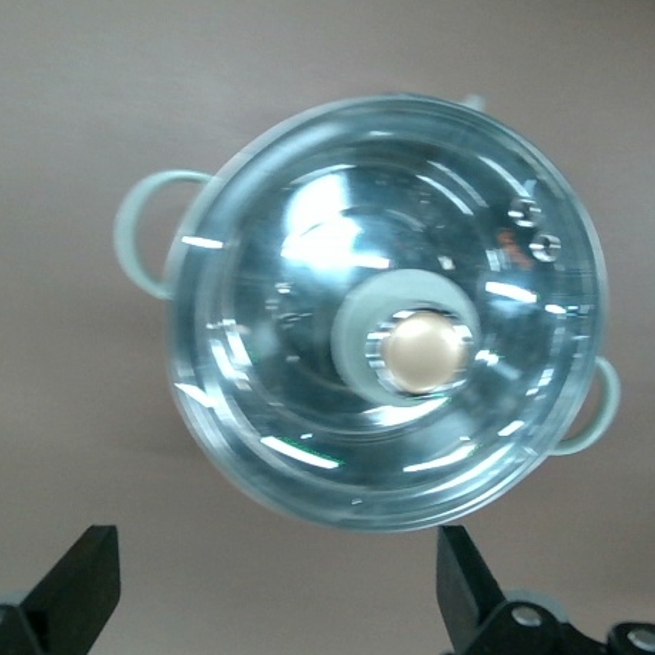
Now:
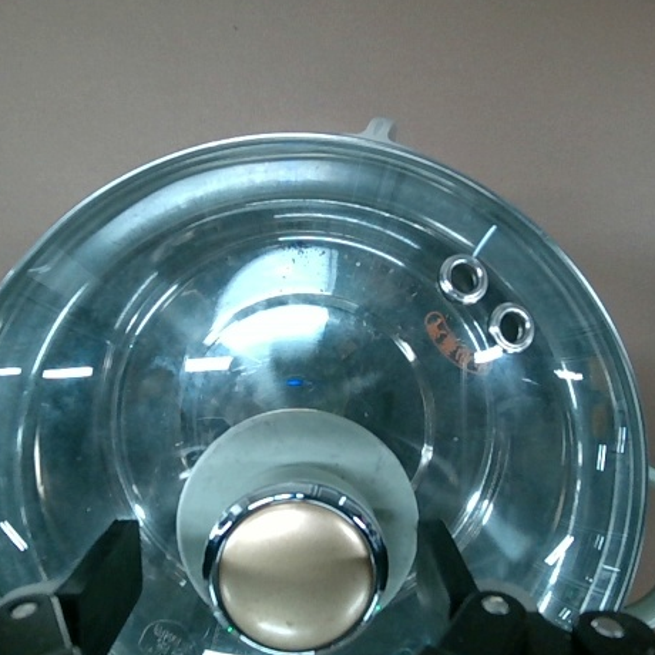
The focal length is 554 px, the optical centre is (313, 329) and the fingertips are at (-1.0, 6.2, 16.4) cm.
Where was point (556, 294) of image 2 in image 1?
[573, 233]
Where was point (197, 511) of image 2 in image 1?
[360, 319]
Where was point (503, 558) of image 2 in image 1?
[504, 378]
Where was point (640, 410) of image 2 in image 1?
[604, 315]
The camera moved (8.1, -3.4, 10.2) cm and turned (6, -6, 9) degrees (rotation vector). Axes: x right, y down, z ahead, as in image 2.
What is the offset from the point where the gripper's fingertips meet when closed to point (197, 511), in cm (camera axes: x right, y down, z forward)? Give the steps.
In image 1: (360, 319)
Lens distortion: small
Without the rotation = (360, 319) rotated by (-6, 6, -9) degrees = (422, 365)
Parallax in x = 422 - 197 = 225 px
Pixels from centre = 422 - 313 = 109 px
Depth = (focal length * move right - pixels from centre * move ahead) / parallax = (554 * 8.1 - 109 * 10.2) / 225 = (4487.4 - 1111.8) / 225 = 3375.6 / 225 = 15.0 cm
Right of the camera = (x - centre x) * depth / focal length = (197 - 313) * 15.0 / 554 = -3.1 cm
Down from the camera = (y - centre y) * depth / focal length = (511 - 329) * 15.0 / 554 = 4.9 cm
Offset = (right, down, depth) - fingertips = (-3.1, 4.9, 15.0) - (-1.0, 6.2, 16.4) = (-2.1, -1.3, -1.4) cm
Would closing now pinch that exact spot? maybe
